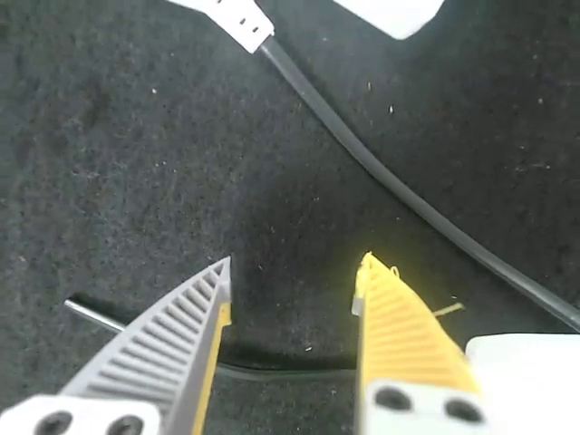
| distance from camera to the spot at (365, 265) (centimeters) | 12.0 |
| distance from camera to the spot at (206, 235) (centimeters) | 12.8 |
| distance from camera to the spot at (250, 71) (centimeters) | 11.7 |
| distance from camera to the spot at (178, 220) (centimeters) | 12.7 |
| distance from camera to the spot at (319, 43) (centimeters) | 11.6 |
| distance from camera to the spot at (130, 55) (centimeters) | 11.5 |
